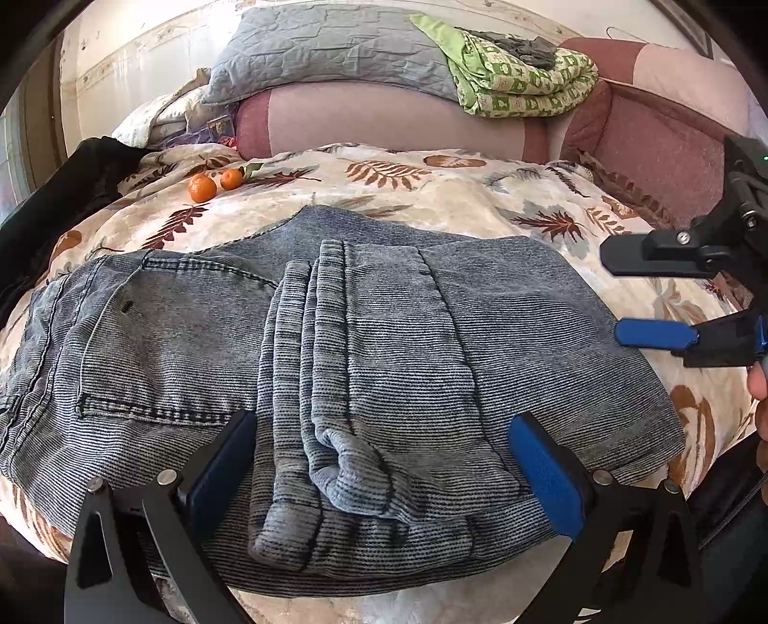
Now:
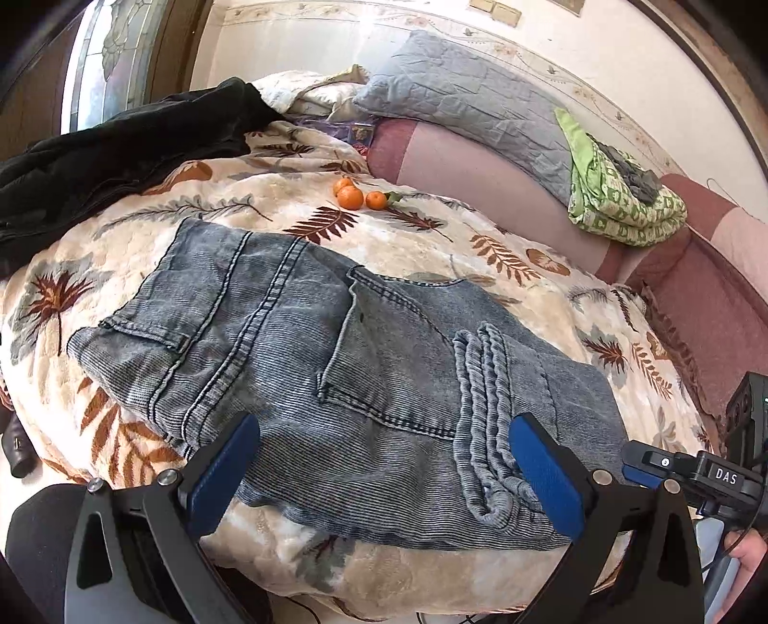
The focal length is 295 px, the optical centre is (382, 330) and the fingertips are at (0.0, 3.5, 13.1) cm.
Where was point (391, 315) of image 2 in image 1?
[187, 287]
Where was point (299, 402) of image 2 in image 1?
[71, 424]
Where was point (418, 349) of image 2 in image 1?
[216, 312]
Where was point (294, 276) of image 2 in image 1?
[88, 296]
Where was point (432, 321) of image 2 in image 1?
[249, 270]
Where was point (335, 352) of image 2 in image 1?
[84, 357]
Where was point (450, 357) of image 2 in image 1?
[265, 304]
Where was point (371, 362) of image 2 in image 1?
[125, 352]
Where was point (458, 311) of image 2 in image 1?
[296, 244]
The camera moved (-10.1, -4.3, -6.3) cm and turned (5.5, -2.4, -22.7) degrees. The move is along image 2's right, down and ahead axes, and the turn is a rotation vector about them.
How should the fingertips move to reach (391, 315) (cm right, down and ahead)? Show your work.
In image 1: (187, 287)
Lens distortion: too large to triangulate
Depth by eye ≈ 21.5 cm
Right of the camera = (x − centre x) × depth / focal length = (391 − 382) × 21.5 / 295 = 0.7 cm
Down from the camera = (y − centre y) × depth / focal length = (315 − 330) × 21.5 / 295 = -1.1 cm
From the fingertips = (right, down, depth) − fingertips = (0.7, -1.1, 21.5) − (0.0, 3.5, 13.1) = (0.7, -4.6, 8.4) cm
Between the fingers? no
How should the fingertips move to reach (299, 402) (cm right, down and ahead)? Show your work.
In image 1: (71, 424)
Lens distortion: too large to triangulate
Depth by eye ≈ 13.6 cm
Right of the camera ≈ -4.0 cm
Down from the camera ≈ 3.5 cm
From the fingertips = (right, down, depth) − fingertips = (-4.0, 3.5, 13.6) − (0.0, 3.5, 13.1) = (-4.0, 0.0, 0.5) cm
Between the fingers? maybe
